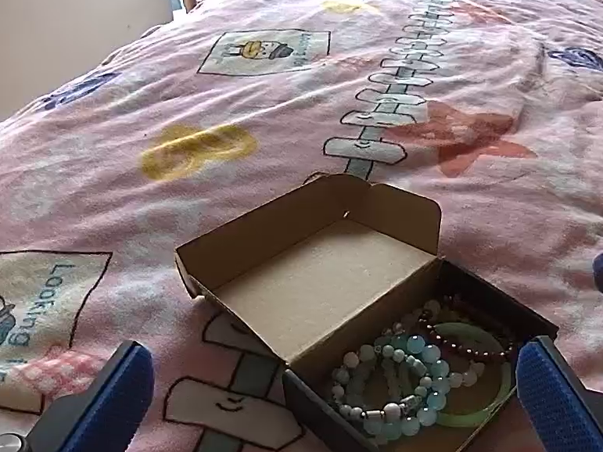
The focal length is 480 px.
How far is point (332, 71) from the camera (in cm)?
64.3
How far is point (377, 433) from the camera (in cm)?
26.1
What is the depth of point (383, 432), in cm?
26.0
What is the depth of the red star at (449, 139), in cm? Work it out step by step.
Actual span ≈ 15.5 cm
Edges: (393, 128), (531, 157)
Span in pixels = √((531 − 393)² + (157 − 128)²) = 141 px
Depth = focal length × actual span / span in pixels = 480 × 15.5 / 141 = 52.8 cm
